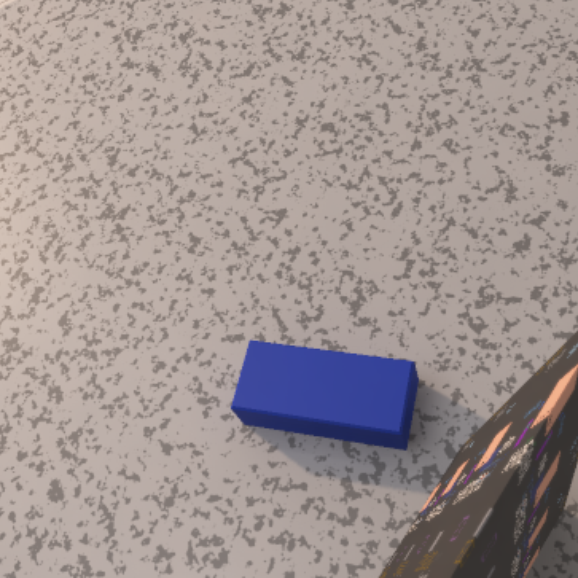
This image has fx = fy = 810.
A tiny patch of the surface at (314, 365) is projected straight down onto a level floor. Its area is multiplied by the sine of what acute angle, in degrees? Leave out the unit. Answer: 90
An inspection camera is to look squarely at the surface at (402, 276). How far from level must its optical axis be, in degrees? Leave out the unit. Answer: 90
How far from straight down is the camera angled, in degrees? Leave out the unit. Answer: 31
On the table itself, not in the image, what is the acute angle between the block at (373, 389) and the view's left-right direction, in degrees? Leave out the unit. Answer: 14
